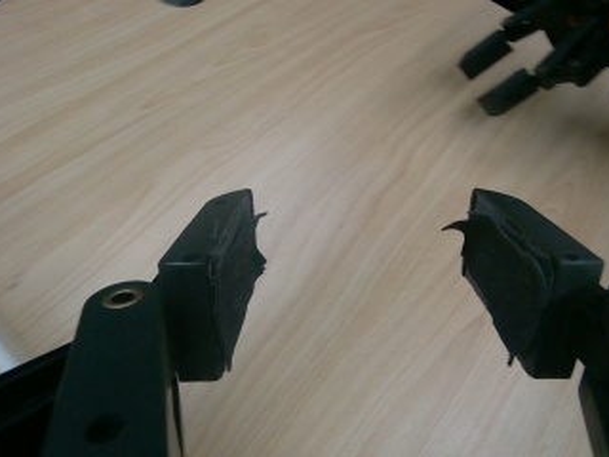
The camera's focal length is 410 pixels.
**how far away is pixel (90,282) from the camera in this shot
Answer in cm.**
26 centimetres

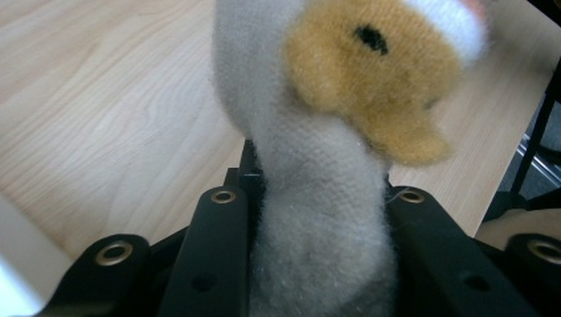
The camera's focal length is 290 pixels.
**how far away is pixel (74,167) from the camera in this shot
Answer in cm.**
20 centimetres

